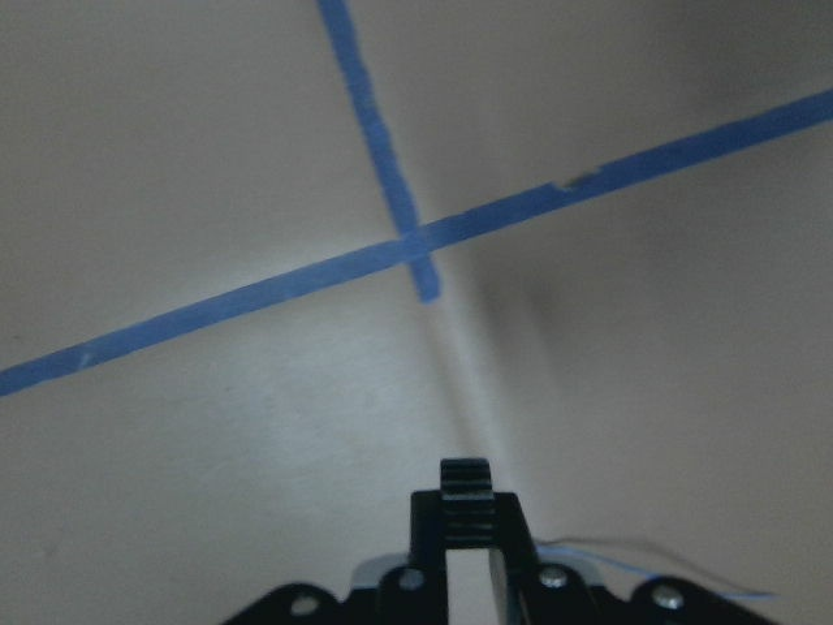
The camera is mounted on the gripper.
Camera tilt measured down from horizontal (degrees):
80°
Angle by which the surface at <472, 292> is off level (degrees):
0°
